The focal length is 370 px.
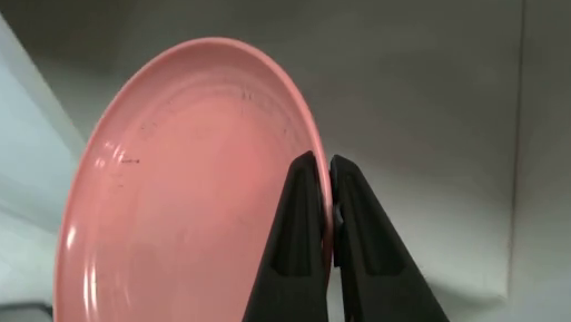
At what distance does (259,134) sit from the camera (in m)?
0.141

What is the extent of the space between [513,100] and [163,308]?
33.2cm

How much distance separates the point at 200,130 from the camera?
0.158 meters

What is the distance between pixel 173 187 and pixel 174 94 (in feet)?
0.138

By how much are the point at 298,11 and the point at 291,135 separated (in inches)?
12.85

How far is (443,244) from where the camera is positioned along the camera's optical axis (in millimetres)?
253

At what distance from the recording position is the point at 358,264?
0.077m

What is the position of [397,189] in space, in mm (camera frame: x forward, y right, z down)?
(280, 88, 23)

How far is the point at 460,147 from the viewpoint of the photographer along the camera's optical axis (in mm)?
298

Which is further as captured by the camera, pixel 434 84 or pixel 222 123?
pixel 434 84

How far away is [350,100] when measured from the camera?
1.104ft

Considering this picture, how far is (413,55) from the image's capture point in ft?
1.198

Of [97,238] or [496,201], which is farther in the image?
[496,201]

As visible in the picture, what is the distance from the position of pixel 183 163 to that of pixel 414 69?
0.274 m

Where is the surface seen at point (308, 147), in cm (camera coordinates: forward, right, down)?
(11.8, 0.8, -0.4)

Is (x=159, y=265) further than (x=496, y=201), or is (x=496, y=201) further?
(x=496, y=201)

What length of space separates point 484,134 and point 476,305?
5.75 inches

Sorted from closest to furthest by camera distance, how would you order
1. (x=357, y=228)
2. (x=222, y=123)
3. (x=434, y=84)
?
(x=357, y=228), (x=222, y=123), (x=434, y=84)

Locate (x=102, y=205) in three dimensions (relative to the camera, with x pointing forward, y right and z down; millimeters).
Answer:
(180, -89, 22)

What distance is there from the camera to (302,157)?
11.0 cm

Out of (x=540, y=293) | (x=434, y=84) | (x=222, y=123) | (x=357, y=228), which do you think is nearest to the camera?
(x=357, y=228)

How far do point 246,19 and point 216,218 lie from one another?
1.059 feet

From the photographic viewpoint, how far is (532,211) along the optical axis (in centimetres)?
25.9
